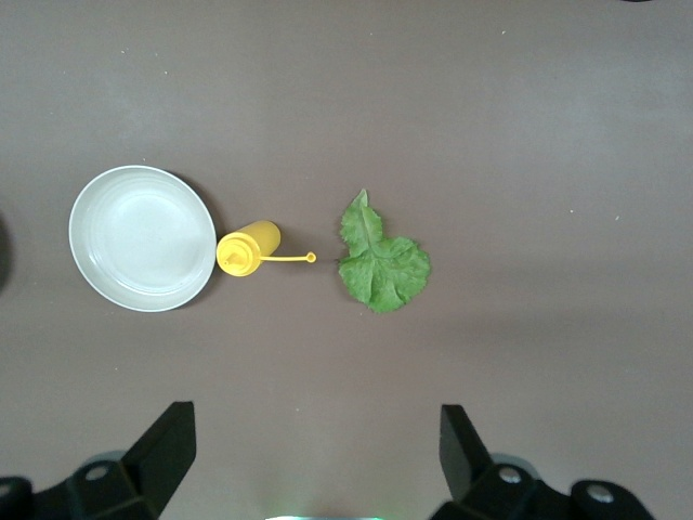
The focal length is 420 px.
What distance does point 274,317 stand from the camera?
0.606 meters

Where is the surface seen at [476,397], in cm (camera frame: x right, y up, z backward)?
(19.2, -20.4, -62.9)

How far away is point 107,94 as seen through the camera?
542 mm

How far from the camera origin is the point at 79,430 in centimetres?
64.6

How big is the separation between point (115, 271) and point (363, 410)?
16.23 inches

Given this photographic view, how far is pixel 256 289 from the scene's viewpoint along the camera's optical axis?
59.7cm

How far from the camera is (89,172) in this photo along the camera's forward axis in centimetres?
56.3

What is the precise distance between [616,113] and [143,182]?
63.1 cm

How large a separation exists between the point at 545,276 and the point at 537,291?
2.4 cm

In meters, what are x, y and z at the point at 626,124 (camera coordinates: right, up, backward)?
(0.365, 0.181, -0.546)

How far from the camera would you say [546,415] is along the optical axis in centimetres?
63.5

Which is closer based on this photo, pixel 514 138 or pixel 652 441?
pixel 514 138

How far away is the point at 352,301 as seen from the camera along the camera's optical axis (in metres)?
0.600

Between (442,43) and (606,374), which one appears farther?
(606,374)

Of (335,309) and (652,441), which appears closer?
(335,309)

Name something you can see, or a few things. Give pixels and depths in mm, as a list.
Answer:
- lettuce leaf (378, 261): 574 mm

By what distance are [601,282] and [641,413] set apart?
0.737ft

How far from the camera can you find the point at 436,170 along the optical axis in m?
0.560
